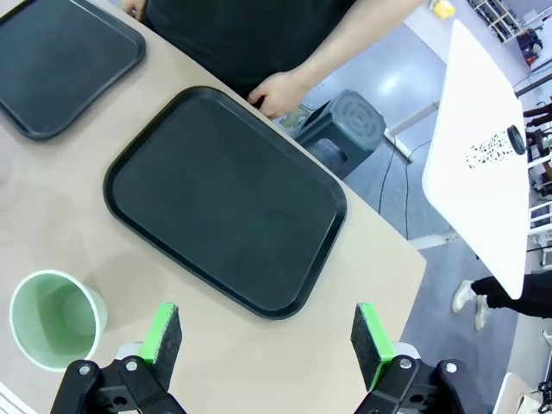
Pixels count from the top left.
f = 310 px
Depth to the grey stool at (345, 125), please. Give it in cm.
120.4 centimetres.
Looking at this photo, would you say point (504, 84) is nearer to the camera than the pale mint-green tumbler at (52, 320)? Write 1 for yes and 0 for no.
0
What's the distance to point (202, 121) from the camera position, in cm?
46.8 centimetres.
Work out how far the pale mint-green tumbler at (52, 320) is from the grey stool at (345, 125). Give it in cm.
117.6 centimetres.
